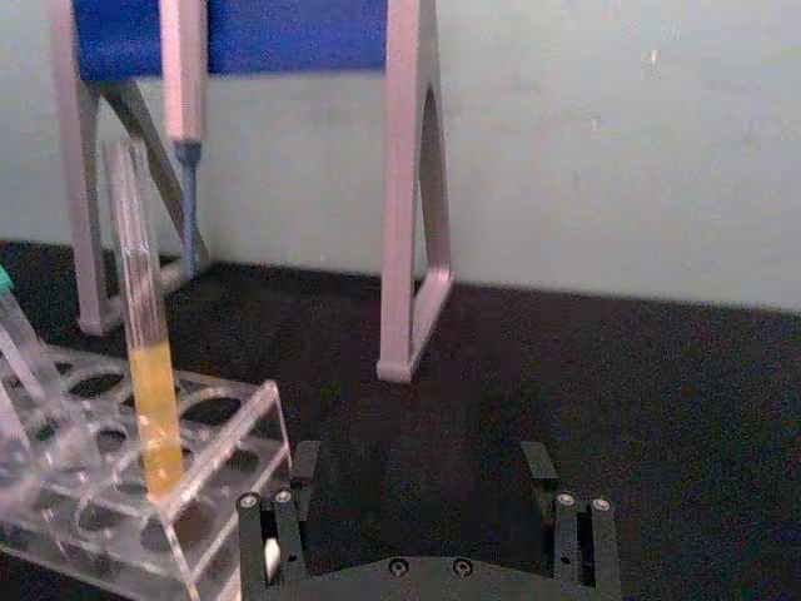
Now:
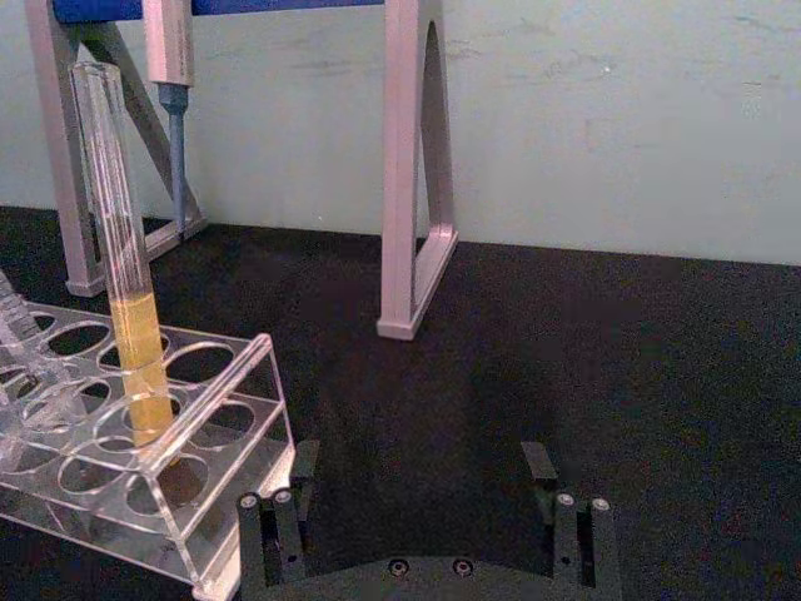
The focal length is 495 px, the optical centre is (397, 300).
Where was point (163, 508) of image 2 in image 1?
[174, 548]
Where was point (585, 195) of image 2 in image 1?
[576, 240]
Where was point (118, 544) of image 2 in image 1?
[129, 581]
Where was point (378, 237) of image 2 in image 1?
[377, 280]
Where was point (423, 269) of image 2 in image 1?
[421, 311]
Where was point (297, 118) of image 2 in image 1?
[302, 164]
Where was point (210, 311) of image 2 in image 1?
[216, 350]
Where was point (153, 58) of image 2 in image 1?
[170, 117]
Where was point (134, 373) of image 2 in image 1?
[149, 419]
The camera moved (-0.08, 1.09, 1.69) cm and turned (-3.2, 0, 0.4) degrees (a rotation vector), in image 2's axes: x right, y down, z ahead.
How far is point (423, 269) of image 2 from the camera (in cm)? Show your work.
In image 1: (421, 311)
Lens distortion: small
Corrected for the turn = (421, 311) rotated by (3.2, 0, -0.4) degrees = (421, 283)
Parallax in y = 283 − 269 = 14 px
Pixels from centre = 283 − 300 = -17 px
Depth = (focal length × move down − pixels from centre × move ahead) / parallax = (495 × 1.09 − (-17) × 1.69) / 14 = (539.55 − (-28.73)) / 14 = 568.28 / 14 = 40.6 cm
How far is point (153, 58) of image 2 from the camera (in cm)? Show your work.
In image 1: (170, 117)
Lens distortion: small
Corrected for the turn = (170, 117) rotated by (3.2, 0, -0.4) degrees = (163, 87)
Parallax in y = 87 − 58 = 29 px
Pixels from centre = 87 − 300 = -213 px
Depth = (focal length × move down − pixels from centre × move ahead) / parallax = (495 × 1.09 − (-213) × 1.69) / 29 = (539.55 − (-359.97)) / 29 = 899.52 / 29 = 31.0 cm
